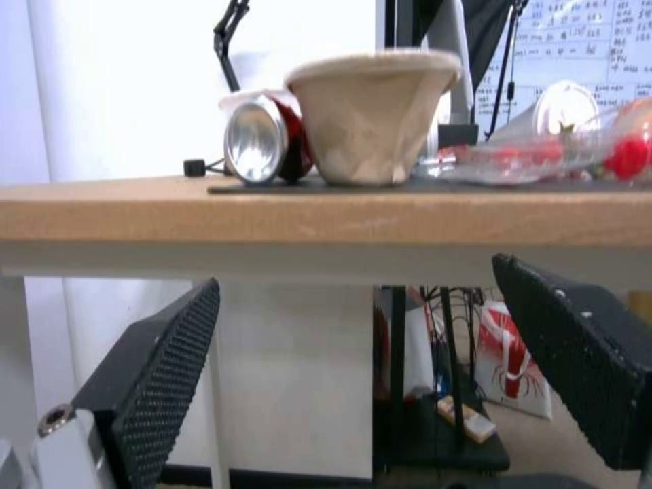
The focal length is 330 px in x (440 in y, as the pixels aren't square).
farther one between the spot at (266, 219) and the spot at (380, 419): The spot at (380, 419).
camera range to the spot at (366, 63): 7 inches.
distance from camera to the spot at (104, 320): 38 inches.
farther target (the spot at (623, 29), the spot at (480, 212)): The spot at (623, 29).
